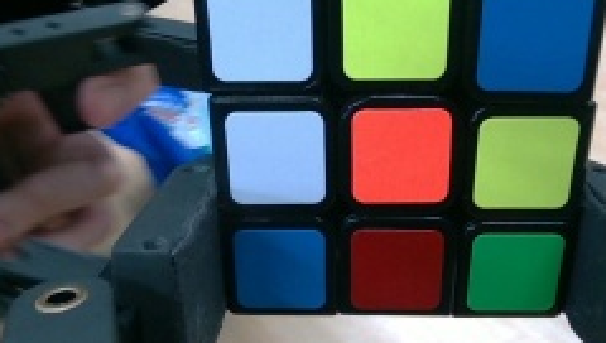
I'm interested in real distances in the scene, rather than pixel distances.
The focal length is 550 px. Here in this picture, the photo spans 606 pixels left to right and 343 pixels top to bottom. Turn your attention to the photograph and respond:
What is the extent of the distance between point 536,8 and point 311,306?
58 millimetres

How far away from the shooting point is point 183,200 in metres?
0.086

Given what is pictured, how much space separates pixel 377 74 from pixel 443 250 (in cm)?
3.1

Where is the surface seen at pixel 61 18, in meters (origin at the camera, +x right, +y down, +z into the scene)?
(-0.074, -0.047, 0.174)

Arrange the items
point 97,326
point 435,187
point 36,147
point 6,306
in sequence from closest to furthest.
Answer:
point 97,326, point 435,187, point 6,306, point 36,147

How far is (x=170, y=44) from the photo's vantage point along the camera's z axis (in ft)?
0.573

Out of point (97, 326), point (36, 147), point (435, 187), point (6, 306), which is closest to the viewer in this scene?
point (97, 326)

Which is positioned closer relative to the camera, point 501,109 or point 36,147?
point 501,109

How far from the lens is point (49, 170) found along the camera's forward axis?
7.62 inches

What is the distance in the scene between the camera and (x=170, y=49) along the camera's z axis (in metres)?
0.176

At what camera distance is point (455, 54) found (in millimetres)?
76

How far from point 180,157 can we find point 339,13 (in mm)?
207

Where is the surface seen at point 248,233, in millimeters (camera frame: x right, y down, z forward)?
(-8, 10, 89)

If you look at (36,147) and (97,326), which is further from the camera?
(36,147)

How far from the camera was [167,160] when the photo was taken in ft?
0.905

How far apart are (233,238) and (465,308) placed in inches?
1.60

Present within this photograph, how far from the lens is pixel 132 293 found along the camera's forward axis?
0.073 metres

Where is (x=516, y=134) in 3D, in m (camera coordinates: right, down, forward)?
(0.032, -0.005, 0.079)

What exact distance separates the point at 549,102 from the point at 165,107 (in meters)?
0.261

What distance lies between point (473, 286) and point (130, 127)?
243mm

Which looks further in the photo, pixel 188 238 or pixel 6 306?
pixel 6 306

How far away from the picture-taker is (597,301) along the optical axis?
0.261 ft

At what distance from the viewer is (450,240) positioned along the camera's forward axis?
0.287ft
